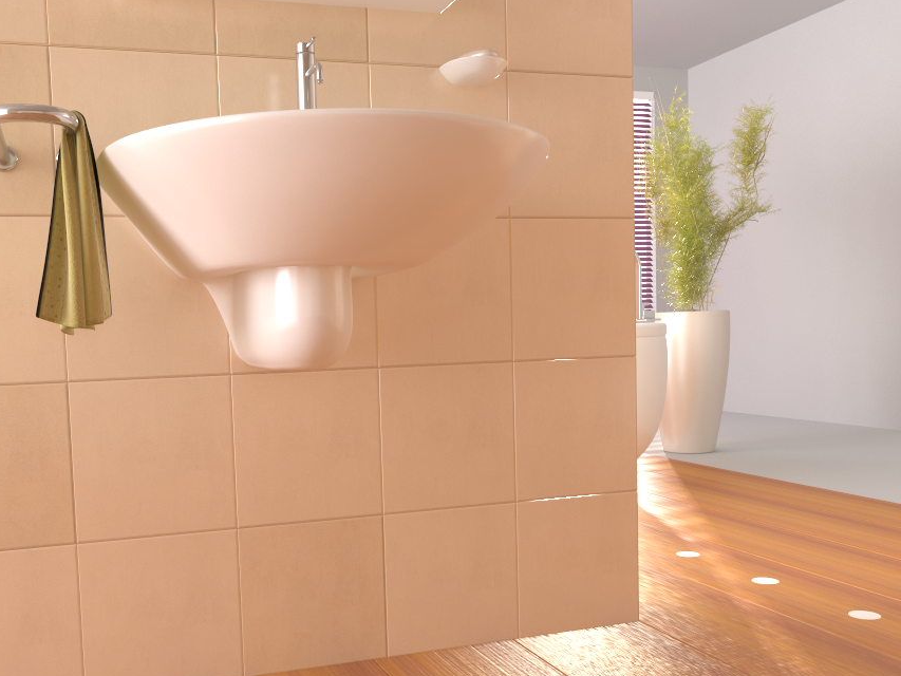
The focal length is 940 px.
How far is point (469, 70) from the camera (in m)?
1.643
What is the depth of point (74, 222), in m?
1.315
